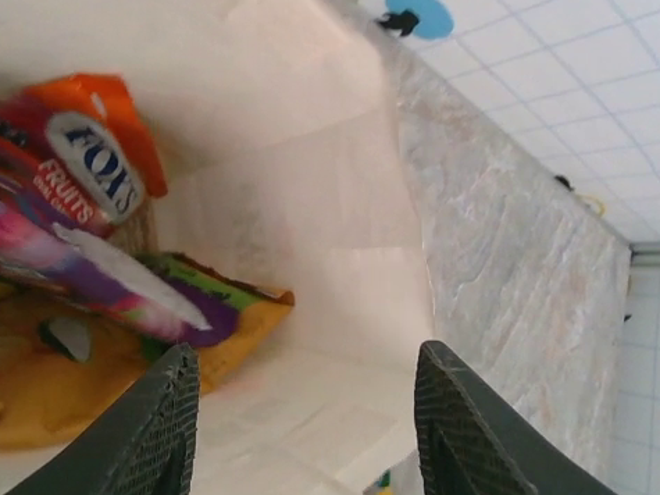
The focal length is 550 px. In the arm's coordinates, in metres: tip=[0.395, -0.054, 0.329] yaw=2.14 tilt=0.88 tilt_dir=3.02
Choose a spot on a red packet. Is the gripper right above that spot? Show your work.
Red packet: pixel (67, 159)
Going straight down, the gripper lands at: (30, 304)
Offset right in the picture: about 0.011 m
Offset up in the picture: about 0.077 m
Picture right, in the arm's axes = (cos(yaw), sin(yaw)) = (cos(2.14), sin(2.14)) = (-0.539, 0.842)
Picture up, in the arm's axes = (-sin(yaw), cos(yaw)) = (-0.842, -0.539)
Move = offset right * picture right + offset up * picture up = 0.011 * (-0.539, 0.842) + 0.077 * (-0.842, -0.539) = (-0.071, -0.032) m
Goal = tip + move = (0.395, -0.054) + (-0.071, -0.032) = (0.324, -0.086) m
Length of the move = sqrt((-0.071)^2 + (-0.032)^2) = 0.078 m
Lined up (within 0.02 m)? 0.078 >= 0.02, so no
